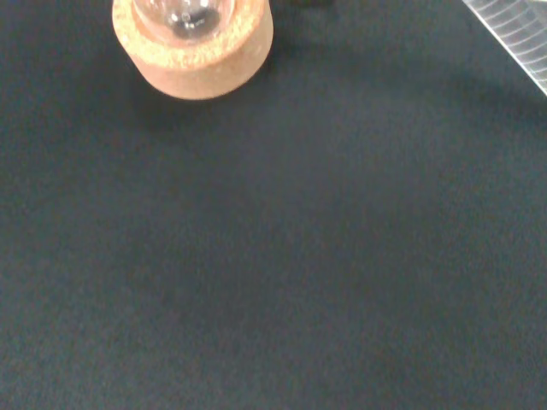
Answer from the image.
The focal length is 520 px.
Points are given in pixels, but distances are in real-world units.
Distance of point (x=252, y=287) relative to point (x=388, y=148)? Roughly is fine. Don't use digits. Ten centimetres.
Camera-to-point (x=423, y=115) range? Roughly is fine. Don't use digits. Twenty-six centimetres.
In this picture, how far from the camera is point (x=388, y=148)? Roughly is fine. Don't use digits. Twenty-six centimetres.
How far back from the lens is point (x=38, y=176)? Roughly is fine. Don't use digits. Twenty-eight centimetres.
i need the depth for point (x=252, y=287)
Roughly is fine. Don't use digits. Twenty-five centimetres.
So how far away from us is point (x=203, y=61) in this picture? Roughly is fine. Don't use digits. Twenty-five centimetres.
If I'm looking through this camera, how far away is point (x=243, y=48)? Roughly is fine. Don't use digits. Twenty-six centimetres.
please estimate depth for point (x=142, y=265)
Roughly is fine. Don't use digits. Twenty-five centimetres.
